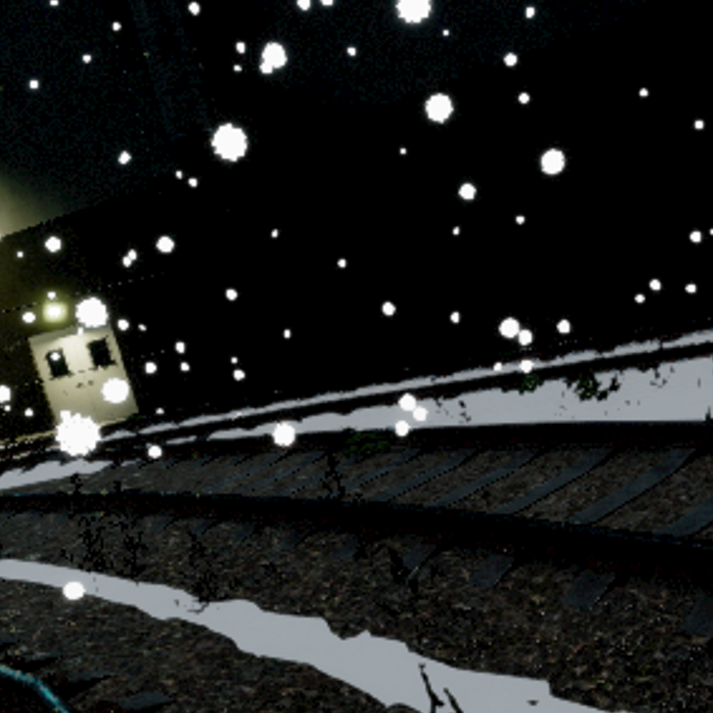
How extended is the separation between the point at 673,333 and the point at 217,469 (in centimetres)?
688

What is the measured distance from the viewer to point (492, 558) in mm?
4827

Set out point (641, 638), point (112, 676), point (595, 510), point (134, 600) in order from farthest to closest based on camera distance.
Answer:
point (134, 600), point (595, 510), point (112, 676), point (641, 638)

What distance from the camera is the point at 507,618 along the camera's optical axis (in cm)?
419

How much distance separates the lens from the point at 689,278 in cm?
1320

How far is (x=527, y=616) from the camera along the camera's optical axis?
13.6ft

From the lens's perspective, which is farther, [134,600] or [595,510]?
[134,600]

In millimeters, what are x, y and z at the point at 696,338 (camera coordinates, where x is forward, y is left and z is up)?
(11301, -4911, 226)

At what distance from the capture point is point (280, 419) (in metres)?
12.5

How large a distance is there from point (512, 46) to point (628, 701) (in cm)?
1321

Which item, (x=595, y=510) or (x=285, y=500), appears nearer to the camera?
(x=595, y=510)

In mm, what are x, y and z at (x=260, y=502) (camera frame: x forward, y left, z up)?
(7165, 832, -1326)

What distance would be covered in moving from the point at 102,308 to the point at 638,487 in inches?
149

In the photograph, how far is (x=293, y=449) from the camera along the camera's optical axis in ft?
33.2

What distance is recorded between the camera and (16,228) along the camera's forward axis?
21.1m

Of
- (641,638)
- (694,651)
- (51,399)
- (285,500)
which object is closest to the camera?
(694,651)

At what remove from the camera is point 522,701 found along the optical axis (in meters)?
3.48

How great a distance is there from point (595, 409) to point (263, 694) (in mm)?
5960

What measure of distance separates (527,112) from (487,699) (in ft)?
41.5

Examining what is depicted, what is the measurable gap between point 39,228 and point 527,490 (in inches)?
689

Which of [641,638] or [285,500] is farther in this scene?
[285,500]

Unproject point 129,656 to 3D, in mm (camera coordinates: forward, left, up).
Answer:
(5036, 1414, -1903)

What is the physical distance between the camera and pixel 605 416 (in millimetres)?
8516
